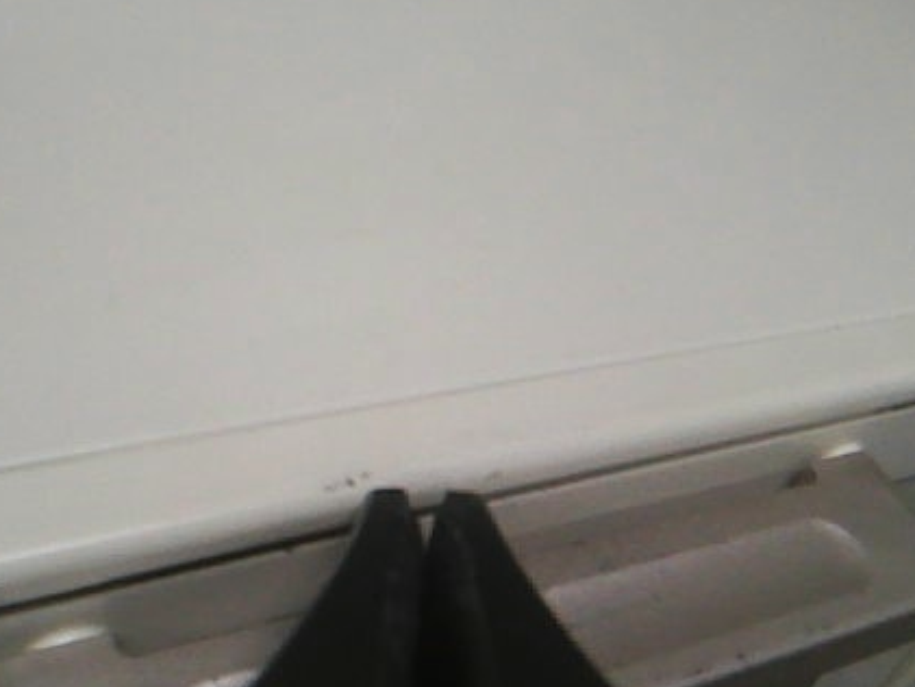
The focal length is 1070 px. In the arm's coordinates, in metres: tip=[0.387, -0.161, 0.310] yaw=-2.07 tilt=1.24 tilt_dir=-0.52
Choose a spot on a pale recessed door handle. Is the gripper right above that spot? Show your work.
Pale recessed door handle: pixel (683, 588)
Going straight down, the gripper lands at: (416, 594)
Error right in the picture ≈ 0.035 m
Error up in the picture ≈ 0.010 m
Picture right, in the arm's axes = (cos(yaw), sin(yaw)) = (cos(-2.07), sin(-2.07)) = (-0.479, -0.878)
Picture up, in the arm's axes = (-sin(yaw), cos(yaw)) = (0.878, -0.479)
Move = error right × picture right + error up × picture up = 0.035 × (-0.479, -0.878) + 0.010 × (0.878, -0.479) = (-0.008, -0.036) m
Goal = tip + move = (0.387, -0.161) + (-0.008, -0.036) = (0.379, -0.197) m
Length of the move = √((-0.008)² + (-0.036)²) = 0.037 m
Lined up (within 0.02 m)? 0.037 ≥ 0.02, so no
